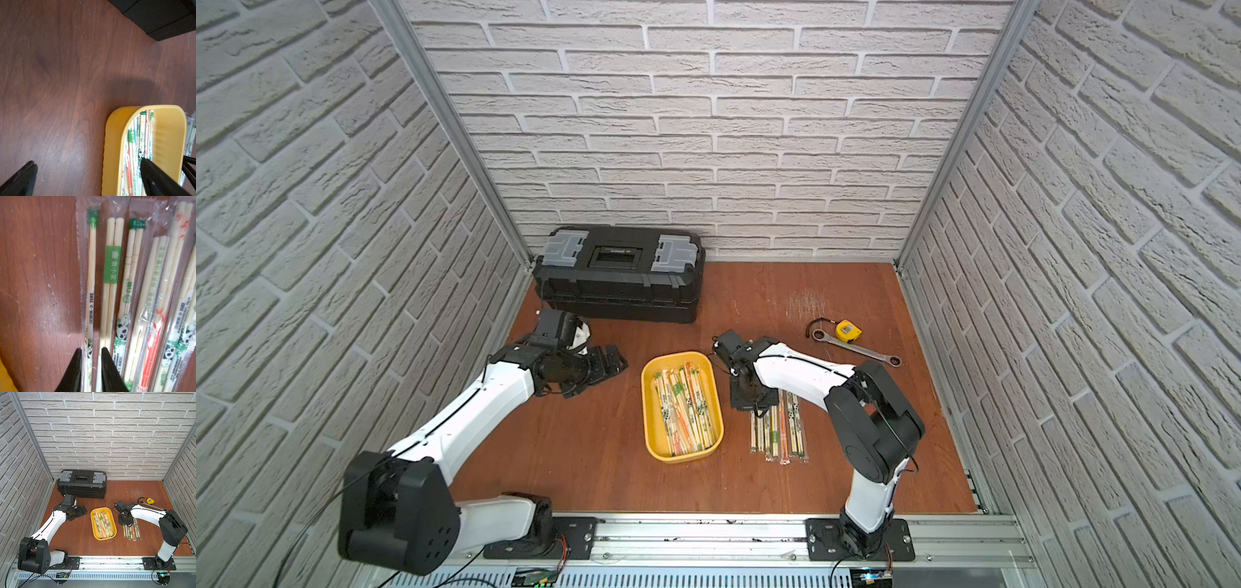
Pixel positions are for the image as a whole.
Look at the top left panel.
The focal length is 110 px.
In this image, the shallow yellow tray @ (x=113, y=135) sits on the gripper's right.
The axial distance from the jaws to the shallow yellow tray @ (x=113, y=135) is 73 mm.
